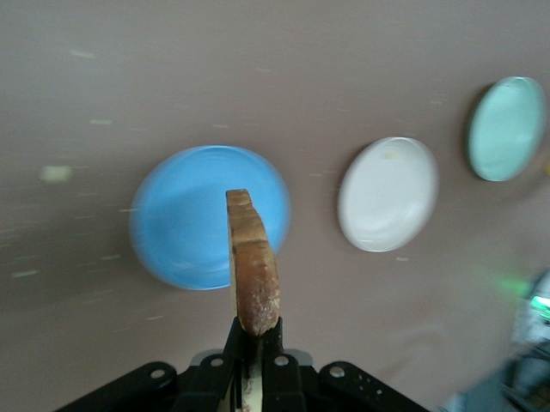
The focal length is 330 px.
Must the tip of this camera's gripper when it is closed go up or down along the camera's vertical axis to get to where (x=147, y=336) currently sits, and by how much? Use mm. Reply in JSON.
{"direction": "down", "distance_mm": 119}

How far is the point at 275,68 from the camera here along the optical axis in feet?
1.472

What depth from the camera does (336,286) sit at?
602 mm

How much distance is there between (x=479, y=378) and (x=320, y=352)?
605 millimetres

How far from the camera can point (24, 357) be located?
0.410m

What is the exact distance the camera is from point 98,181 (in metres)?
0.394

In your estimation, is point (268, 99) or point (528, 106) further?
point (528, 106)

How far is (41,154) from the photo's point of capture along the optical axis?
0.363 meters

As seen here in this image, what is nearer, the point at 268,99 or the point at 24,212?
the point at 24,212

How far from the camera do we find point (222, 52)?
41.5 centimetres

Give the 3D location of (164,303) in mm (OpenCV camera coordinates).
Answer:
(-160, 133, 470)

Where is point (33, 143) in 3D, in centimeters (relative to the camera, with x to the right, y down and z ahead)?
(-26.4, -7.2, 35.7)

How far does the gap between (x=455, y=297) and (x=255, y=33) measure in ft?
2.315

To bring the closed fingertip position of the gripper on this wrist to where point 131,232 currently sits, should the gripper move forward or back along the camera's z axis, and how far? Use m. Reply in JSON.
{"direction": "forward", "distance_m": 0.261}

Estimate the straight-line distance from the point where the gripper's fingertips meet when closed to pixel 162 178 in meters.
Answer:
0.299

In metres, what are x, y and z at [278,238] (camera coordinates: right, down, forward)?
(0.000, 0.043, 0.508)

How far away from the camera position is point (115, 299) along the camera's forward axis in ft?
1.440

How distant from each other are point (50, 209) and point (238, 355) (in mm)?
358

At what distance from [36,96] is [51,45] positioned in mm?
55

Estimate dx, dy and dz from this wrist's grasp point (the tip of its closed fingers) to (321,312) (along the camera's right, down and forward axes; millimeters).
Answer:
(90, 123, 440)

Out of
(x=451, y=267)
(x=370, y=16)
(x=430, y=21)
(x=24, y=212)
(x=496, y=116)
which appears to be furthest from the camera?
(x=451, y=267)

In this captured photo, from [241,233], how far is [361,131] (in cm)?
43.2

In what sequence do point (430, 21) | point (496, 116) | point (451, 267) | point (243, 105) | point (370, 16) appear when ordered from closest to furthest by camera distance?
point (243, 105), point (370, 16), point (430, 21), point (496, 116), point (451, 267)

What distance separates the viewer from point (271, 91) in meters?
0.456

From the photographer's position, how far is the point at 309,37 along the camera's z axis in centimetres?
45.7

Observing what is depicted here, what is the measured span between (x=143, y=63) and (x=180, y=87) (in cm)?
4.7

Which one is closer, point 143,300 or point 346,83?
point 143,300
